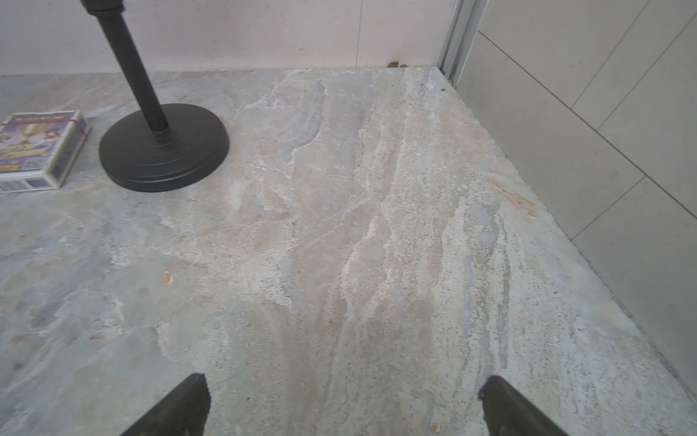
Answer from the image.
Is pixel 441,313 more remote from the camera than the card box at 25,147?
No.

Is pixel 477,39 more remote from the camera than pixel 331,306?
Yes.

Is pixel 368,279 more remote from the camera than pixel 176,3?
No.

